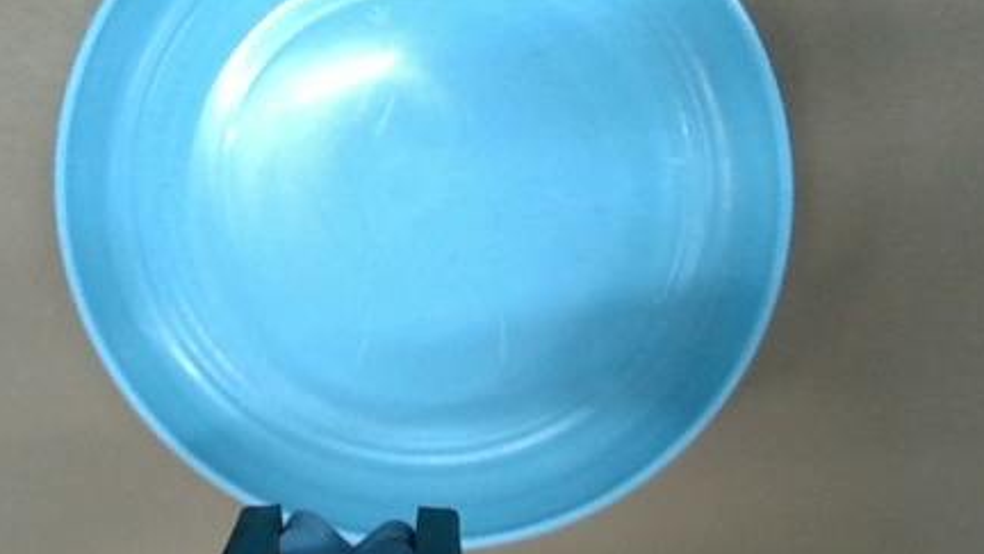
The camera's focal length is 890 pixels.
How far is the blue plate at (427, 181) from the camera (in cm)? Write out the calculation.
True span ≈ 19.7 cm
Edges: (61, 145), (789, 214)
Span in pixels = √((789 - 61)² + (214 - 145)²) = 731 px
Depth = focal length · true span / span in pixels = 890 · 19.7 / 731 = 24.0 cm
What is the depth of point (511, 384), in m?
0.271
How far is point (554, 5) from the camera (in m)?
0.242
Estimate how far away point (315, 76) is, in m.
0.255
